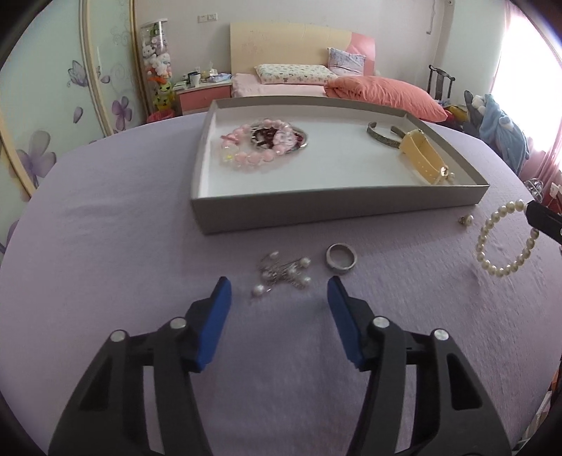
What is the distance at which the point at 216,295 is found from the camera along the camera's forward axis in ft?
0.310

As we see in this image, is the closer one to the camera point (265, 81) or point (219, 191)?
point (219, 191)

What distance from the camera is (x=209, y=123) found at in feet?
0.681

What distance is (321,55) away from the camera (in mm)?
1551

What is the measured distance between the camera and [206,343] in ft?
0.229

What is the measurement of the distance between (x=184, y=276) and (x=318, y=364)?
96mm

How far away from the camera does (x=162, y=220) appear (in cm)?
15.5

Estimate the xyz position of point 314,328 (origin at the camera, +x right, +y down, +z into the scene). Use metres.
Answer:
(0.020, 0.057, 0.112)

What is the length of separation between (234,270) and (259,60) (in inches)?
82.01

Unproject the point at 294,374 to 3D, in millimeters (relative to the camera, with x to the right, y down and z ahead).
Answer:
(8, 77, 95)

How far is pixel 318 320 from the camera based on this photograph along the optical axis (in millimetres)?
115

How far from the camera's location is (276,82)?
4.518 feet

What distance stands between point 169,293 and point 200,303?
1.84 inches

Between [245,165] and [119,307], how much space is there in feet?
0.536

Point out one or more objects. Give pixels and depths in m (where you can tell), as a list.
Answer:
- silver ring (341, 260)
- pearl bracelet (506, 242)
- silver cuff (381, 135): 0.251 m
- loose pearl earring (466, 220)
- yellow watch (423, 154)
- grey tray (316, 214): 0.151 m

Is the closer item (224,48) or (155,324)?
(155,324)

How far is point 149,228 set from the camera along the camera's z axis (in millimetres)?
150
